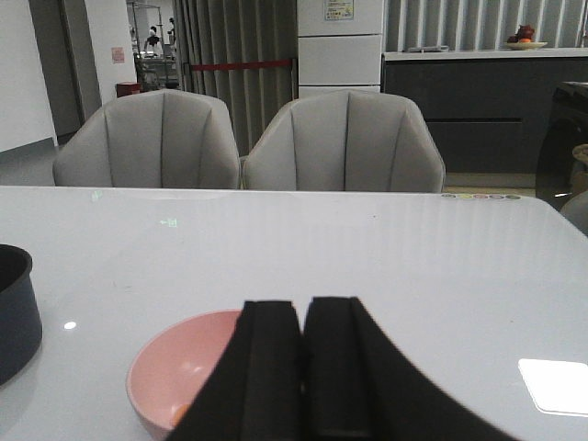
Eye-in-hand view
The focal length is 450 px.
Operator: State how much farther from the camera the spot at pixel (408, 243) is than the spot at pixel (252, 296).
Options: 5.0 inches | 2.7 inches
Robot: 5.0 inches
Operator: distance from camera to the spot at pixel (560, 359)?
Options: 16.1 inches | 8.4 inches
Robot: 16.1 inches
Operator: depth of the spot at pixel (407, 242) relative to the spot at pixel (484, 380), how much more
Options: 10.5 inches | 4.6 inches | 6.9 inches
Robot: 10.5 inches
